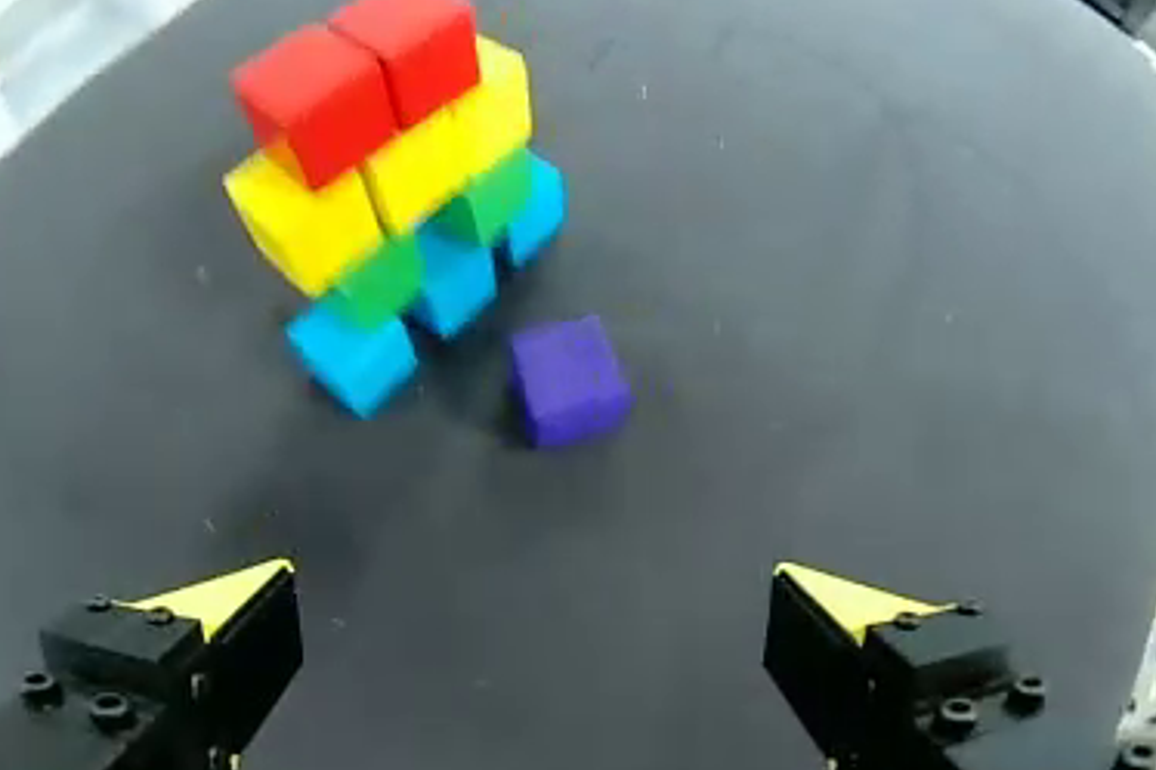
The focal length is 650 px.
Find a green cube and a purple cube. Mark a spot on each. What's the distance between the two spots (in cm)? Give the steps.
Green cube: pixel (489, 205), depth ≈ 21.5 cm
Purple cube: pixel (573, 391), depth ≈ 20.1 cm
Offset across the image ≈ 6.6 cm
Depth offset = 21.5 - 20.1 = 1.4 cm
Distance = √(offset across the image² + depth offset²) = √(6.6² + 1.4²) = 6.7 cm
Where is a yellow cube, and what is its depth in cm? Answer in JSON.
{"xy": [319, 230], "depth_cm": 17.1}
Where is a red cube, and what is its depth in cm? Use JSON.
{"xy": [409, 20], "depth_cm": 15.7}
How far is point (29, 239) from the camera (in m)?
0.28
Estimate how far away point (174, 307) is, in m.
0.26
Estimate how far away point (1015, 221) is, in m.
0.27
